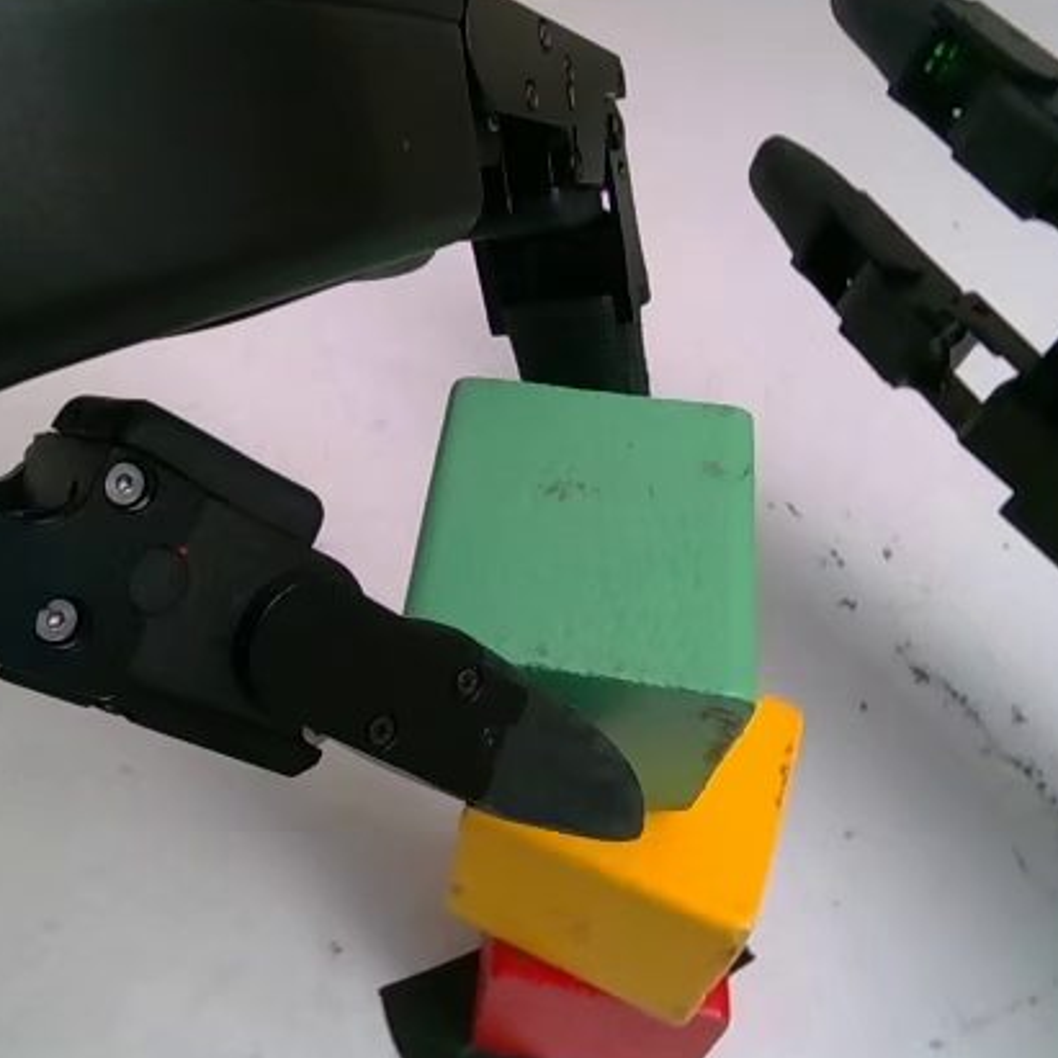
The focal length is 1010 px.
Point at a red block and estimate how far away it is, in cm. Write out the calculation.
Pixel: (539, 1012)
Opposite edges: (479, 995), (720, 1038)
Size in the image = √((720 − 479)² + (1038 − 995)²) = 245 px
Physical size ≈ 4.6 cm
Depth = focal length × physical size / size in the image = 1010 × 4.6 / 245 = 19.0 cm
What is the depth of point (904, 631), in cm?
29.4
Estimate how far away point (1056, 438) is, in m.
0.193
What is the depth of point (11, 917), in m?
0.230
